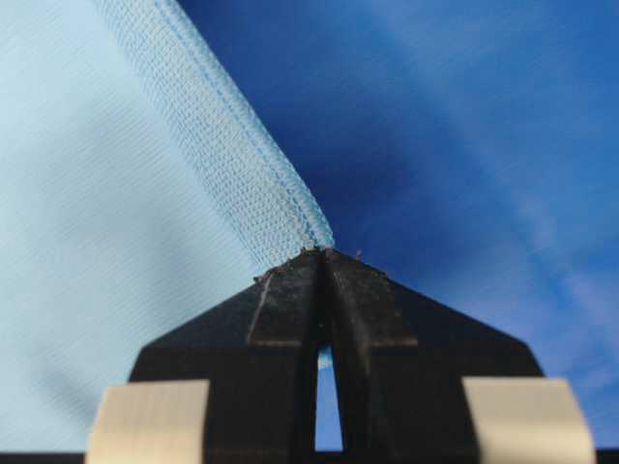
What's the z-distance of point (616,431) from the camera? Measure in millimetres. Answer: 202
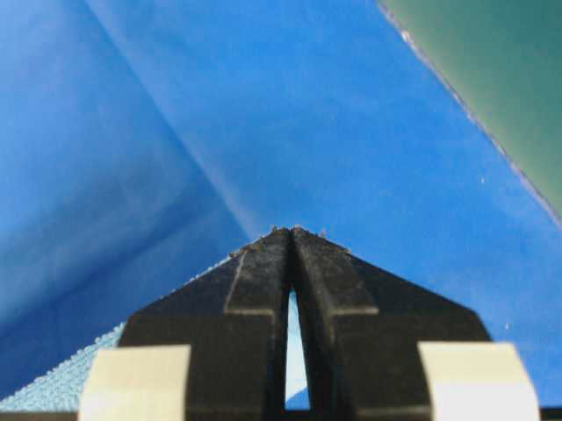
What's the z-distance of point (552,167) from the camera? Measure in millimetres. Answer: 372
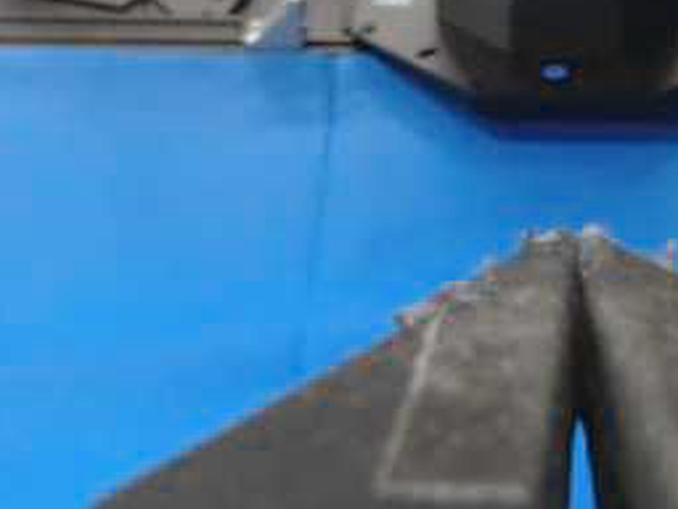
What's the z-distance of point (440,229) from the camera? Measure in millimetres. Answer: 675
